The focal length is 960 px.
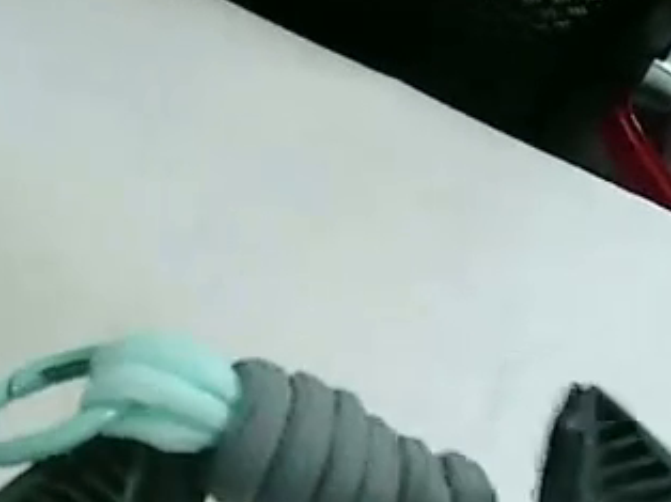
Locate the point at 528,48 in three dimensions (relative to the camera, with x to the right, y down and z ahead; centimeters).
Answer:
(13.5, -14.2, 68.2)

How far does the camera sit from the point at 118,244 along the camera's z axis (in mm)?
360

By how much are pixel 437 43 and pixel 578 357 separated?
14.31 inches

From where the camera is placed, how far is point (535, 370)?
383mm

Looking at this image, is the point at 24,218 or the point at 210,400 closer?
the point at 210,400

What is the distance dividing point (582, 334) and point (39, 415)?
0.214 metres

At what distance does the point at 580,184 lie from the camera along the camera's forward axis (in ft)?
1.414

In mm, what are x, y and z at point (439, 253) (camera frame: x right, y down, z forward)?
(42, 1, 396)

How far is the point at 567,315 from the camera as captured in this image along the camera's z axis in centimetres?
39.8

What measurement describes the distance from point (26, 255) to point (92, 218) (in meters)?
0.029

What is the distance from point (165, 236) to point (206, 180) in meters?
0.030

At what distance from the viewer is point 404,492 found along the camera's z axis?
0.403 feet

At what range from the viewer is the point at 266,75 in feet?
1.352

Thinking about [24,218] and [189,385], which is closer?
[189,385]

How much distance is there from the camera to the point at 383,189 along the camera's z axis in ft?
1.320

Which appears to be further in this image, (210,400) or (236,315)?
(236,315)

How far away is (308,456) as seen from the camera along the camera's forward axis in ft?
0.394

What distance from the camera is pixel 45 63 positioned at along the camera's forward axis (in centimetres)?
38.8

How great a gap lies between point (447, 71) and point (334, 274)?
0.376 meters

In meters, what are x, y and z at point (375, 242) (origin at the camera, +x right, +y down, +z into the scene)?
(0.016, -0.003, 0.390)

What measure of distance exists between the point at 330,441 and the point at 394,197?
0.932 feet
